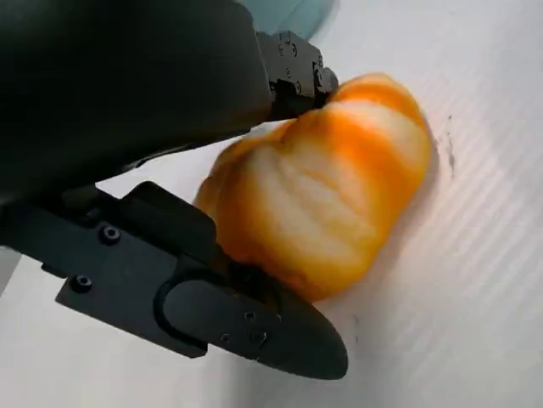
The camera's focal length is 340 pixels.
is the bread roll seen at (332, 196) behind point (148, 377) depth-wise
No.
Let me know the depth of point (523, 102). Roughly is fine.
The depth is 12 cm.
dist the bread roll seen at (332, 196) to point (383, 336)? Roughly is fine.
I get 5 cm.
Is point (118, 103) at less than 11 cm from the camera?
Yes.
